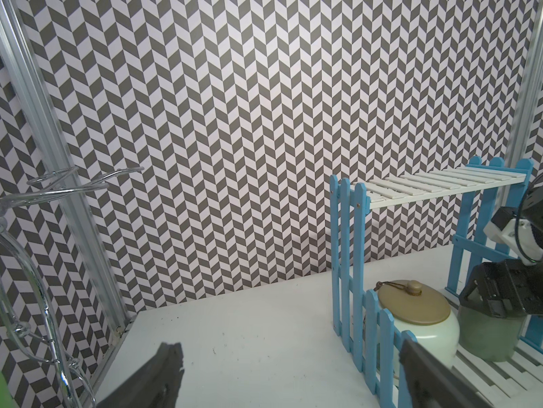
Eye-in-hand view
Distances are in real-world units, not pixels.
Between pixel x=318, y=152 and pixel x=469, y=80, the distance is 44.6 centimetres.
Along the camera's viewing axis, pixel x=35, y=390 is 36.2 centimetres out.
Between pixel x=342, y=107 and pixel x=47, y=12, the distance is 60.9 centimetres.
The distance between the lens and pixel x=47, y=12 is 44.6 centimetres.
